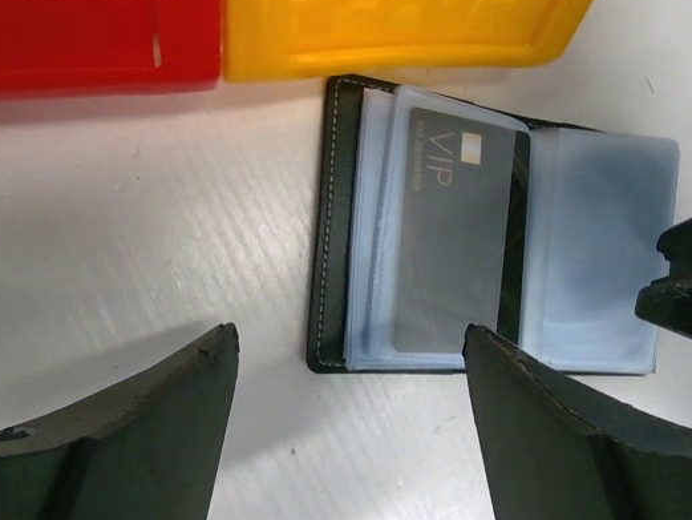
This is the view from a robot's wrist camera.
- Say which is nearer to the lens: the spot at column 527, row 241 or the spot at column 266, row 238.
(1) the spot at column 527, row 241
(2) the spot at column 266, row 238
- (2)
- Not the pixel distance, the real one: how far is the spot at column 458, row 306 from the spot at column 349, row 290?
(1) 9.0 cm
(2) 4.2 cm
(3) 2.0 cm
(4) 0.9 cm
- (2)
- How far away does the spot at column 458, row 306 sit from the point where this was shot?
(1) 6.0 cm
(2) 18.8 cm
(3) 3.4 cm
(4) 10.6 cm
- (2)
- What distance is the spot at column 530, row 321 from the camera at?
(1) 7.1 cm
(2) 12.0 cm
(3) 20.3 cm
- (3)
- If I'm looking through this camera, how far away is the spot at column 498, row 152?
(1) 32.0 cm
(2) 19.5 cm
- (2)
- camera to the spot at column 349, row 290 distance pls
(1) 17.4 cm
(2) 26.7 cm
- (1)
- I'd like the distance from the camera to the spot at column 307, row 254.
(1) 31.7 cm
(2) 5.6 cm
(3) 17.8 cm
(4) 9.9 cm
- (3)
